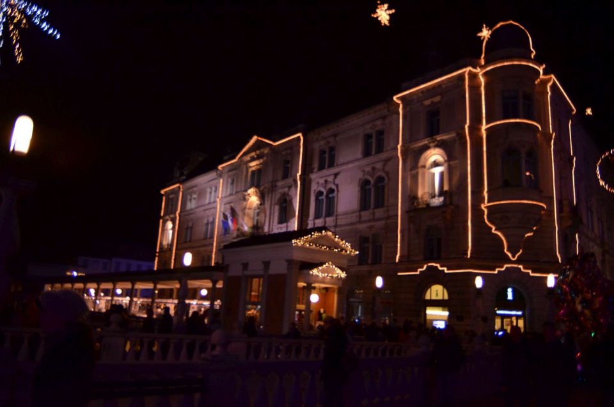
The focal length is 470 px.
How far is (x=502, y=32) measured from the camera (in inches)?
1156

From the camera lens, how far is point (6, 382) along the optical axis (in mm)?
4691

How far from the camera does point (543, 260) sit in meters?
26.5

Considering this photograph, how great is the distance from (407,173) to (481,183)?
5.14 meters

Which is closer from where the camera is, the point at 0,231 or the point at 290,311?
the point at 0,231

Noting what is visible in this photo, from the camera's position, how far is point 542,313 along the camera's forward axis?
25.8m

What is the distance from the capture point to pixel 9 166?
40.0 feet

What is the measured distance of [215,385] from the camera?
5395mm

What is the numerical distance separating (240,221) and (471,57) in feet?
80.7

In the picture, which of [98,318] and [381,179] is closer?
[98,318]

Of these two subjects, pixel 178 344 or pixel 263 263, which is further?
pixel 263 263

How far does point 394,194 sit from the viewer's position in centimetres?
3253

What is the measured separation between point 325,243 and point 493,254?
1138 centimetres

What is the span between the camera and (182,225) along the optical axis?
57.0 meters

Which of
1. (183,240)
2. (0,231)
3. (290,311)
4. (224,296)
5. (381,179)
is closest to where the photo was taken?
(0,231)

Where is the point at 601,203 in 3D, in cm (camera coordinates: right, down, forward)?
(2471, -3, 3953)

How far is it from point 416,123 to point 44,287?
44.3 metres

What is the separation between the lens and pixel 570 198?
3059cm

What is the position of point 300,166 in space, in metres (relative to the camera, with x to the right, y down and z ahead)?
(-0.58, -3.16, 40.44)

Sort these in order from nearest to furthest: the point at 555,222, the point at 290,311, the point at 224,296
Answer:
1. the point at 290,311
2. the point at 224,296
3. the point at 555,222

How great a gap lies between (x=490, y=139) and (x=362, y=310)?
45.4 ft

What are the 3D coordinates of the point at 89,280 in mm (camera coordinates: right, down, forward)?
(-17926, 6344, 38781)

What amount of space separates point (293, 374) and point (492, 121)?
82.4ft
